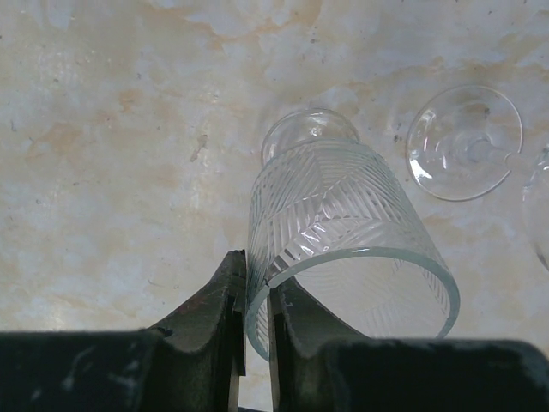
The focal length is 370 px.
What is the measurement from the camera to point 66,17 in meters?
0.20

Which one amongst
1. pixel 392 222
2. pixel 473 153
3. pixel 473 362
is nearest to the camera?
pixel 473 362

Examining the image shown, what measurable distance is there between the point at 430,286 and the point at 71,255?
0.22m

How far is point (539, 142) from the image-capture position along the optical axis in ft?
0.73

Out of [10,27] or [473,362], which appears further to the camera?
[10,27]

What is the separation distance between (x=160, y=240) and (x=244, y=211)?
58 mm

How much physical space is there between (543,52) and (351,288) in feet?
0.58

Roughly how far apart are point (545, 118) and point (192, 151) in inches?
8.22

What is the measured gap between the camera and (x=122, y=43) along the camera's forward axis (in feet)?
0.67

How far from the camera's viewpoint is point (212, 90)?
0.21m

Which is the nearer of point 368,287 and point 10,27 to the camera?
point 368,287

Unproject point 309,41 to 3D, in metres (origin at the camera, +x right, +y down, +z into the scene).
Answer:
(0.019, -0.091, 0.205)

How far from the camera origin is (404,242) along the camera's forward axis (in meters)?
0.11

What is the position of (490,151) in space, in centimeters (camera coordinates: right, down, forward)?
(12.9, -3.3, 22.3)

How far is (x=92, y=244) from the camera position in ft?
0.79

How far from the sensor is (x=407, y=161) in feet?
0.74

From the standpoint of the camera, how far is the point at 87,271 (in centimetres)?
24.6
